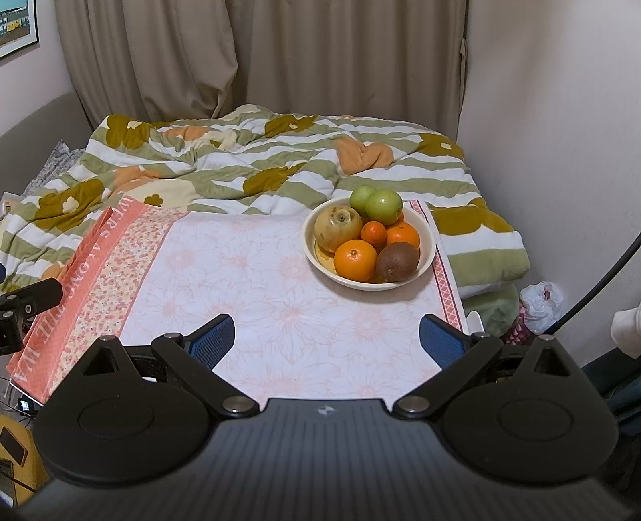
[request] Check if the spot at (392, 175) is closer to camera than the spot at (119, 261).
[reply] nope
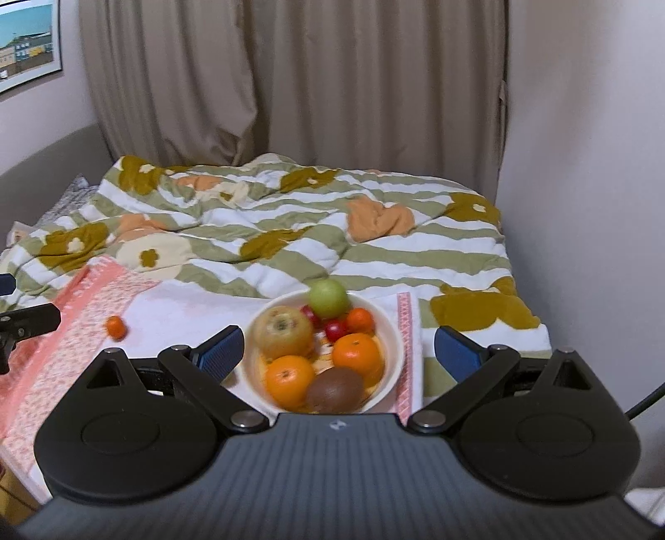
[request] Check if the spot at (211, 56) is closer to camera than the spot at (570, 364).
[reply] nope
